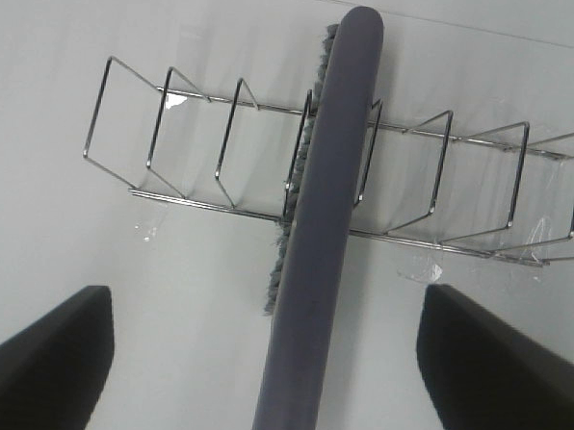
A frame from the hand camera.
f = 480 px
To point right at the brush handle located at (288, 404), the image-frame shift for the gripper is down.
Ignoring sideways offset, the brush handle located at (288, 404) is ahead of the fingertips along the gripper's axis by 8cm.
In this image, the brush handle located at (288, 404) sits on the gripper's right.
